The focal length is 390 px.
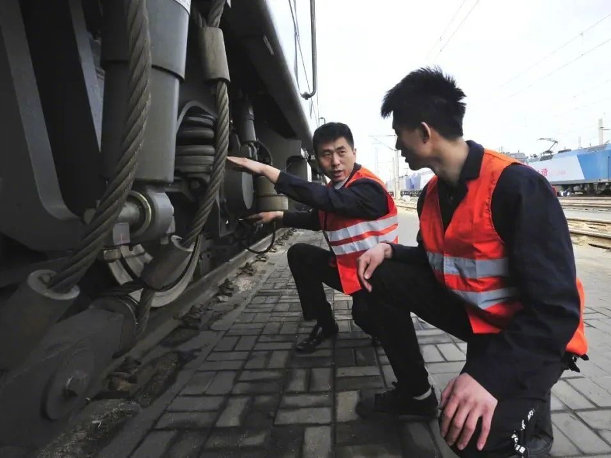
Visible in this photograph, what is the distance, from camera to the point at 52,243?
1281mm

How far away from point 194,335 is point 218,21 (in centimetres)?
226

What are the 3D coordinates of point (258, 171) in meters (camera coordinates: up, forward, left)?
(0.31, 2.12, 0.25)

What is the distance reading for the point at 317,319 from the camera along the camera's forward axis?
2.78 meters

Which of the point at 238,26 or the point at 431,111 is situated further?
the point at 238,26

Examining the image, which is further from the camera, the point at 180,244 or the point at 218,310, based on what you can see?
the point at 218,310

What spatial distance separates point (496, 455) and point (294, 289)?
10.3ft

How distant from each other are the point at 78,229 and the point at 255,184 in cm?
206

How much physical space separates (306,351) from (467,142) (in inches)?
67.2

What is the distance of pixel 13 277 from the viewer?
4.65ft

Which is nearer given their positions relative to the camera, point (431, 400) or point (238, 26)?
point (431, 400)

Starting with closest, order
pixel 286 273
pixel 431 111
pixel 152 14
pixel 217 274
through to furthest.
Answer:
pixel 152 14
pixel 431 111
pixel 217 274
pixel 286 273

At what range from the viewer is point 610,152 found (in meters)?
21.9

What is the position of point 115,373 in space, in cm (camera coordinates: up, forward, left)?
(-80, 219, 105)

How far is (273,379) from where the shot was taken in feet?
7.39

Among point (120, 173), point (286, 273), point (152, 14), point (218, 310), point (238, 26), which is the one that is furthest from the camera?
point (286, 273)

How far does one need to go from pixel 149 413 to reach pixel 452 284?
1563mm

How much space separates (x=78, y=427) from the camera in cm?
181

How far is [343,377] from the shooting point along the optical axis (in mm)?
2238

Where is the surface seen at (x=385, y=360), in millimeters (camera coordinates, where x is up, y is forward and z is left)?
(-822, 2432, -498)

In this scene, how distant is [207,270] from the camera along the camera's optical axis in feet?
14.2

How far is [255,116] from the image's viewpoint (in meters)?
4.59

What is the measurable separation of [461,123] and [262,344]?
200cm
